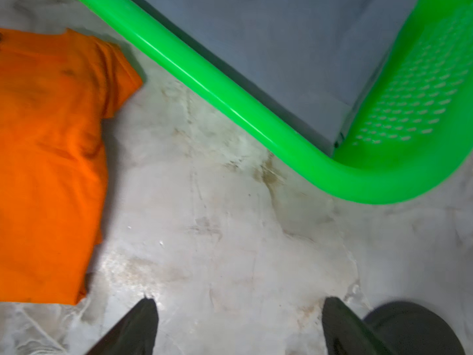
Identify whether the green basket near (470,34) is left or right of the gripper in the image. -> Right.
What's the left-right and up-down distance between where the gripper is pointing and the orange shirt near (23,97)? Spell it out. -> Nineteen centimetres left, seven centimetres up.
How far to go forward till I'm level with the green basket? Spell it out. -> Twelve centimetres.
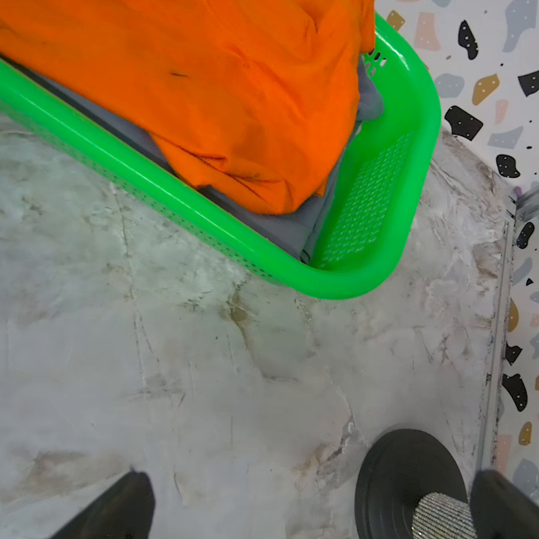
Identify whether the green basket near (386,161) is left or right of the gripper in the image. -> Right.
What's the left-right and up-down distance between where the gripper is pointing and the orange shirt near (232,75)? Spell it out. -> Six centimetres left, eleven centimetres up.
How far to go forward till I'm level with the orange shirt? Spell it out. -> Twenty-three centimetres.
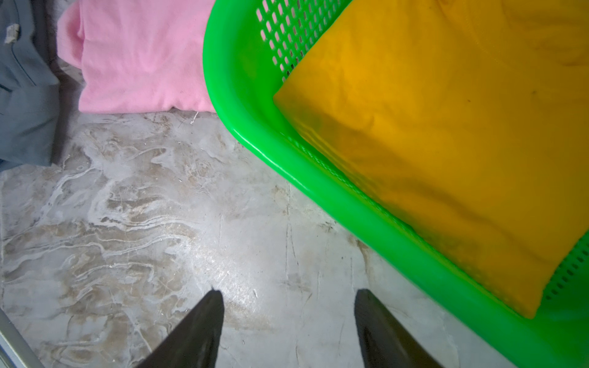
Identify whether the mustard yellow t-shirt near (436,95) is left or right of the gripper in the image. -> Right.
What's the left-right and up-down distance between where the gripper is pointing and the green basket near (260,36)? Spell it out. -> Two centimetres left, eleven centimetres up.
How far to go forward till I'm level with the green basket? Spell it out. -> Eleven centimetres.
